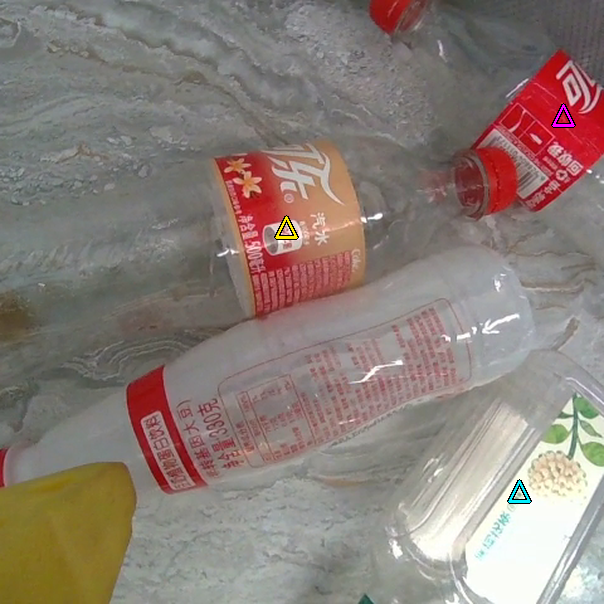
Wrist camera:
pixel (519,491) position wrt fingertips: right 5.3 cm; down 6.1 cm; forward 5.7 cm
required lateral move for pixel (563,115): right
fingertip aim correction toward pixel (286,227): left 2.8 cm; up 2.2 cm
